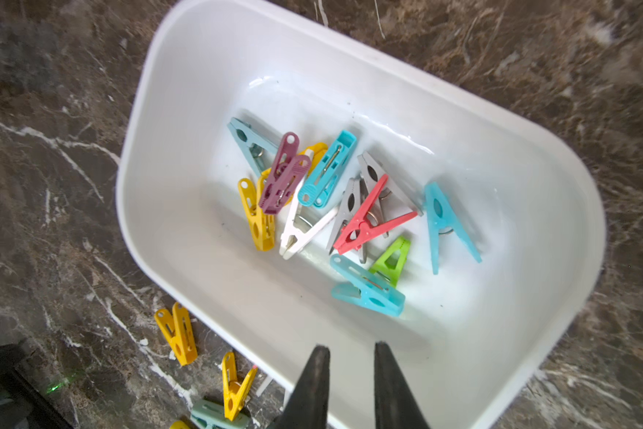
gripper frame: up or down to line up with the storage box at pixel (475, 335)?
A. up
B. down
B.
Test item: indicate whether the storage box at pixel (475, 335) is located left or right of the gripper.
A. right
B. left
A.
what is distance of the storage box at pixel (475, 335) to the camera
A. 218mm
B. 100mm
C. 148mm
C.
